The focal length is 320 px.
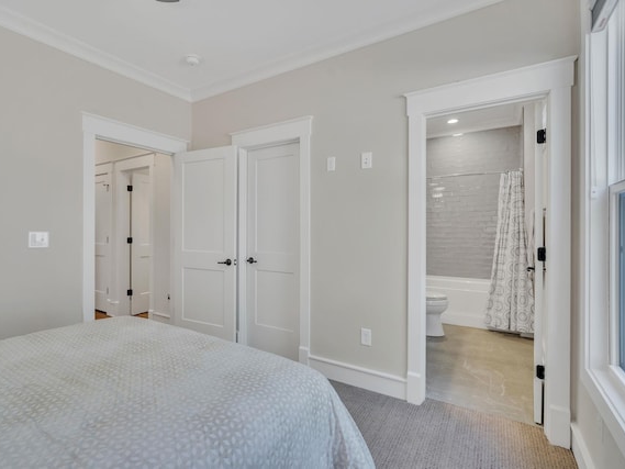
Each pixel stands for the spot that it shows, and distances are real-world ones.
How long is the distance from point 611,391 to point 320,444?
1190mm

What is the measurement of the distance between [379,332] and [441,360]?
0.97 metres

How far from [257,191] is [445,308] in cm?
230

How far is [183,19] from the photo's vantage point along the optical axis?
2179 mm

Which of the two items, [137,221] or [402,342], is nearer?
[402,342]

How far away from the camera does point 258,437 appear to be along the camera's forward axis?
86 centimetres

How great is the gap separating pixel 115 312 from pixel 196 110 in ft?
9.38

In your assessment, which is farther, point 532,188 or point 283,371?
point 532,188

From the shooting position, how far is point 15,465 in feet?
2.20

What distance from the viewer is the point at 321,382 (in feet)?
3.80

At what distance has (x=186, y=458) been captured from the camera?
2.44 feet

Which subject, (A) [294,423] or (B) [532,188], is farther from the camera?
(B) [532,188]

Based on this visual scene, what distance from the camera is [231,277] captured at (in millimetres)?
2939

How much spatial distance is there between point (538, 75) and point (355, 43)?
4.05 ft

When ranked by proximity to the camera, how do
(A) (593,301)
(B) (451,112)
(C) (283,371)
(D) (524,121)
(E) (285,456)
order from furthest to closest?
(D) (524,121)
(B) (451,112)
(A) (593,301)
(C) (283,371)
(E) (285,456)

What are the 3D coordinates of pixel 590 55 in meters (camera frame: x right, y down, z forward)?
(1.34, -0.87, 1.56)

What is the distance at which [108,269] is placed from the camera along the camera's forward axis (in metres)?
4.34

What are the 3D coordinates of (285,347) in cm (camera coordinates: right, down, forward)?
(-24, 100, 282)

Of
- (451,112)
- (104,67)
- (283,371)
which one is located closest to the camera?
(283,371)

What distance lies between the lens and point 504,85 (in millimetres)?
1919

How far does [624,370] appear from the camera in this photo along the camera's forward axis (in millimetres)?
1357

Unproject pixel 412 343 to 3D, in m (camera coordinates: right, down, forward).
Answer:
(0.68, 0.74, 2.19)

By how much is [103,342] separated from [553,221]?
92.9 inches
